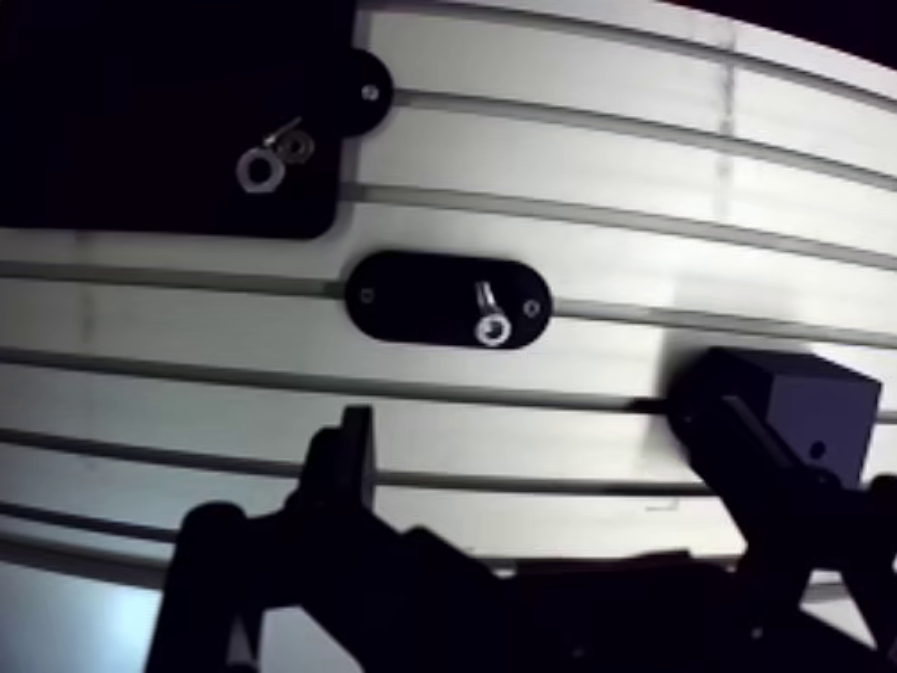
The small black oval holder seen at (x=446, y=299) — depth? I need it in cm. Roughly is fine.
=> 34 cm, roughly.
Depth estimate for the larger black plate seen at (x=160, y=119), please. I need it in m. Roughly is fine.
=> It's 0.32 m away.
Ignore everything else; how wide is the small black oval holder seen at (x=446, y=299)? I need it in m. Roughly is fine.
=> Looks like 0.04 m.
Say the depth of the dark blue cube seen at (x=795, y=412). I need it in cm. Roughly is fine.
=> It's about 30 cm away.
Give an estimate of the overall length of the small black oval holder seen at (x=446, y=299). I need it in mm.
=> Somewhere around 107 mm.
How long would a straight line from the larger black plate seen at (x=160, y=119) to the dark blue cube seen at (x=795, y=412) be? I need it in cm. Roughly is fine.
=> Just about 35 cm.
